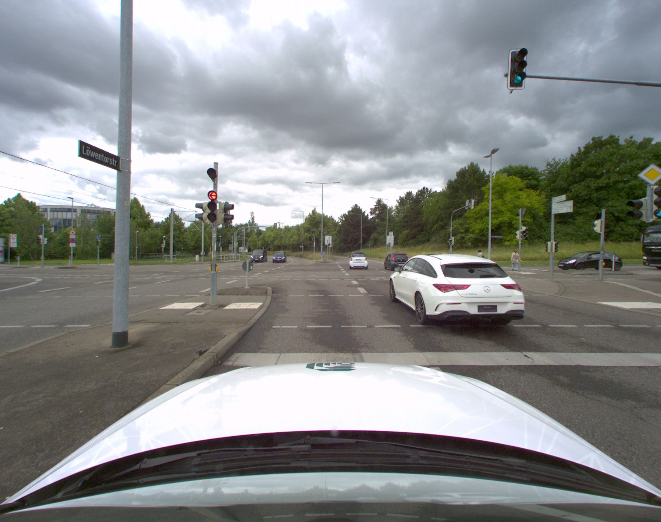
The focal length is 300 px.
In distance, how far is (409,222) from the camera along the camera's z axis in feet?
228

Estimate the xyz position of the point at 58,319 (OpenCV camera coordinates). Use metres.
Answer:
(-6.36, 1.34, 6.94)

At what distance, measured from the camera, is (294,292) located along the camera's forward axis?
35.9 feet

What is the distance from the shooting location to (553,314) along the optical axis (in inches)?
277

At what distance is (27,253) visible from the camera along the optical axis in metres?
46.4

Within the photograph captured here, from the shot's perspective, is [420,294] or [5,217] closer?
[420,294]

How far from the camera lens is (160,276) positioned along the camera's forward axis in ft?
64.2

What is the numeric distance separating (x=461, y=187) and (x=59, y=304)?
180ft

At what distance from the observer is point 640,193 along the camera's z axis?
39.8m

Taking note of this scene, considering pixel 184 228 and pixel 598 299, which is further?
pixel 184 228

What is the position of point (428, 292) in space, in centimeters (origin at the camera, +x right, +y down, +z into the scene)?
(184, 58, 571)

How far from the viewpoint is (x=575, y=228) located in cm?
4366

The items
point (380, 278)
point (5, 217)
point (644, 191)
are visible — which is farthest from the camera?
point (5, 217)

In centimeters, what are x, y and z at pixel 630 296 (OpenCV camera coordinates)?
(935, 108, 949)

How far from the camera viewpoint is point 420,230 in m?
71.4

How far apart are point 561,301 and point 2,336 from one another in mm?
13185

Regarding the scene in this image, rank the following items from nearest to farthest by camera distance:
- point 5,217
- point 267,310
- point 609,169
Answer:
point 267,310 < point 609,169 < point 5,217

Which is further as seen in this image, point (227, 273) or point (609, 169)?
point (609, 169)

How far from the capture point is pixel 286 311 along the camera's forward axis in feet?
24.7

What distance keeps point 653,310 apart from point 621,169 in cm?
4825

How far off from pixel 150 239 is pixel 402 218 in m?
57.3

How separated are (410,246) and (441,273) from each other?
66.1m

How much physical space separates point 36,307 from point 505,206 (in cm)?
5189
